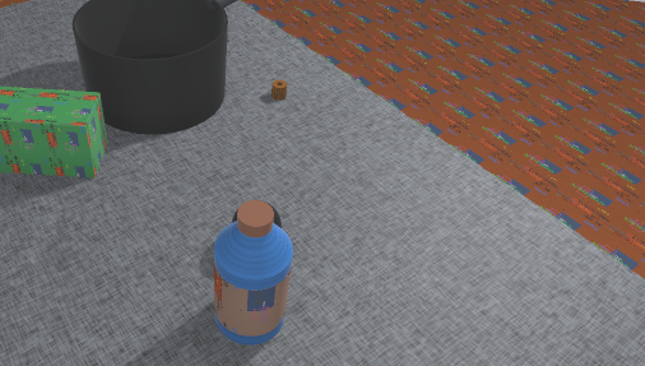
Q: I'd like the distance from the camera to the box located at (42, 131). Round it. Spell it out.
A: sixty-four centimetres
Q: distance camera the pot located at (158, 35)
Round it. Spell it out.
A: eighty-seven centimetres
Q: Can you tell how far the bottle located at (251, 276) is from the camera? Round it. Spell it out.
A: forty-nine centimetres
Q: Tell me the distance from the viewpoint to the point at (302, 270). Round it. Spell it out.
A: sixty-three centimetres
